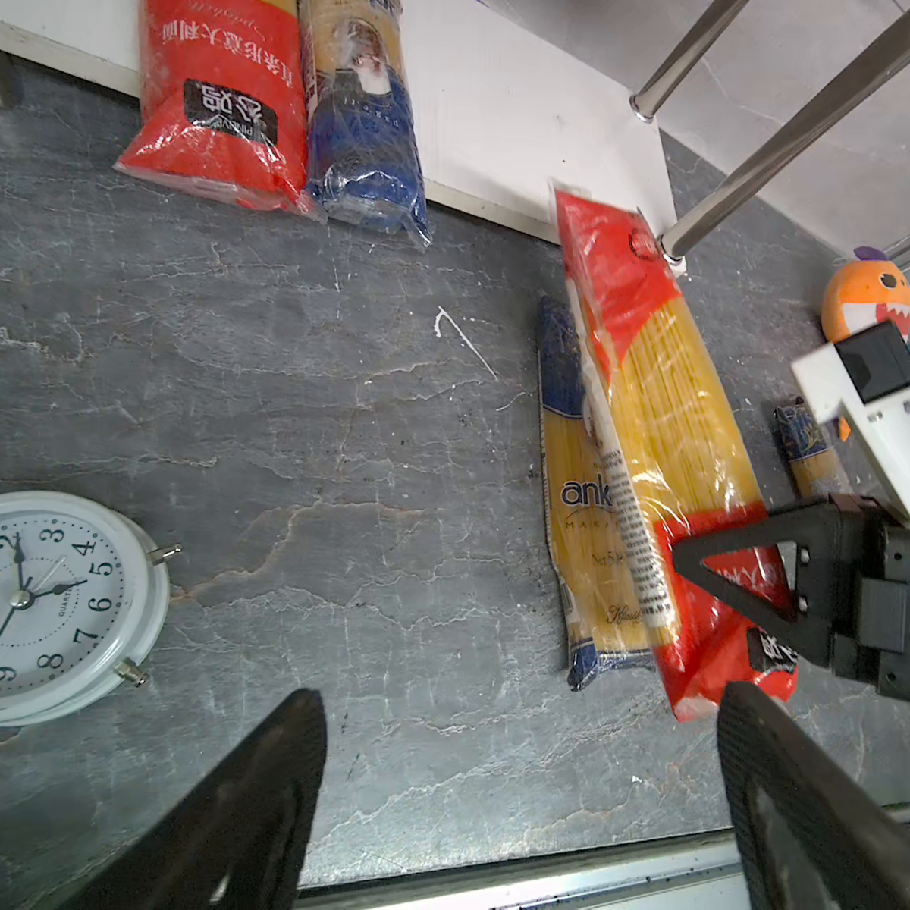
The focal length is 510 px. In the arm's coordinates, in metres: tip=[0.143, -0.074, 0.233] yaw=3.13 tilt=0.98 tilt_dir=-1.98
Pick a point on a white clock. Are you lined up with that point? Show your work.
White clock: pixel (13, 614)
Going straight down, the gripper lands at: (309, 689)
Error right in the picture ≈ -0.120 m
Error up in the picture ≈ 0.028 m
Picture right, in the arm's axes = (cos(yaw), sin(yaw)) = (cos(3.13), sin(3.13)) = (-1.000, 0.012)
Picture up, in the arm's axes = (-sin(yaw), cos(yaw)) = (-0.012, -1.000)
Move = error right × picture right + error up × picture up = -0.120 × (-1.000, 0.012) + 0.028 × (-0.012, -1.000) = (0.120, -0.029) m
Target = tip + move = (0.143, -0.074) + (0.120, -0.029) = (0.263, -0.103) m
Distance to move = √(0.120² + (-0.029)²) = 0.123 m
Lined up (within 0.02 m)? 0.123 ≥ 0.02, so no
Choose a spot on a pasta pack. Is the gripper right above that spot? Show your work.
Pasta pack: pixel (680, 475)
Going straight down, the gripper lands at: (309, 689)
Error right in the picture ≈ 0.158 m
Error up in the picture ≈ 0.100 m
Picture right, in the arm's axes = (cos(yaw), sin(yaw)) = (cos(3.13), sin(3.13)) = (-1.000, 0.012)
Picture up, in the arm's axes = (-sin(yaw), cos(yaw)) = (-0.012, -1.000)
Move = error right × picture right + error up × picture up = 0.158 × (-1.000, 0.012) + 0.100 × (-0.012, -1.000) = (-0.159, -0.098) m
Target = tip + move = (0.143, -0.074) + (-0.159, -0.098) = (-0.016, -0.172) m
Distance to move = √((-0.159)² + (-0.098)²) = 0.187 m
Lined up (within 0.02 m)? 0.187 ≥ 0.02, so no
